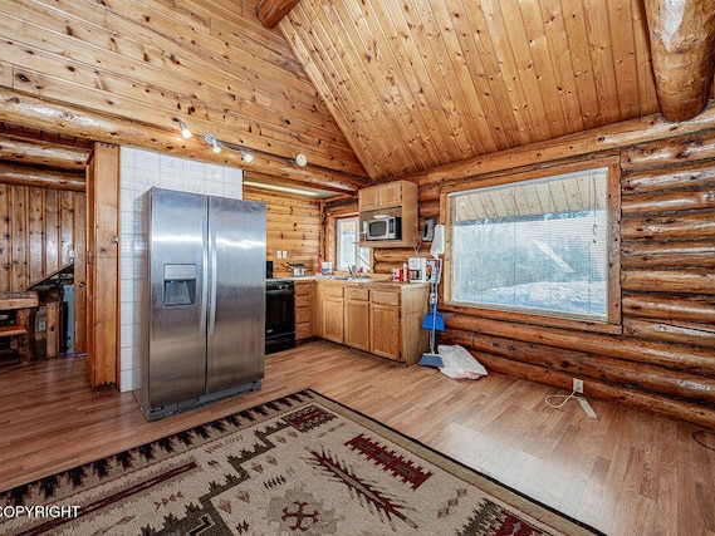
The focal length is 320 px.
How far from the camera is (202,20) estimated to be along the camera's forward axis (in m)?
3.32

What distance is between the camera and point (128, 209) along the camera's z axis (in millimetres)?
3167

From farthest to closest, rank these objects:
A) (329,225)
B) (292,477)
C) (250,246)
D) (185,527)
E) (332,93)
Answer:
(329,225), (332,93), (250,246), (292,477), (185,527)

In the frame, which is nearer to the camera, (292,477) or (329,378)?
(292,477)

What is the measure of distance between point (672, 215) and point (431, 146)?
98.7 inches

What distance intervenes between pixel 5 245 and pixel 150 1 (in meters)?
3.80

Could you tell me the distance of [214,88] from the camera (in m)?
3.48

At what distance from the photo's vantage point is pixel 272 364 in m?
4.05

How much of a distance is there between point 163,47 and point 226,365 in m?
3.21

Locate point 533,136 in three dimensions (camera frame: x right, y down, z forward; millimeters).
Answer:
(1934, -1460, 3665)

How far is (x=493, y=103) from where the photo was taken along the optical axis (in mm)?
3494

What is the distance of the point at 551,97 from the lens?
3234 mm

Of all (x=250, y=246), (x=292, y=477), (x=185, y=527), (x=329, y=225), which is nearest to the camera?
(x=185, y=527)

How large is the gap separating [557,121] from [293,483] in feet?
13.2

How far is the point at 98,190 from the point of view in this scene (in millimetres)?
3033

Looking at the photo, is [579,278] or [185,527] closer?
[185,527]

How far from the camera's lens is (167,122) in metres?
3.18

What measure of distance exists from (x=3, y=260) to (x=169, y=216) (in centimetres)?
357

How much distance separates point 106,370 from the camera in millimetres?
3175

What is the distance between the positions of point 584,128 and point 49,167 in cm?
631

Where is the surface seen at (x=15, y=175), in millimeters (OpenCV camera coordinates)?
(-4292, -1164, 3809)

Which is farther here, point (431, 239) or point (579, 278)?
point (431, 239)

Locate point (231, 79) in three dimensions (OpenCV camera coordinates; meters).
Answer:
(-1.45, -2.16, 3.61)
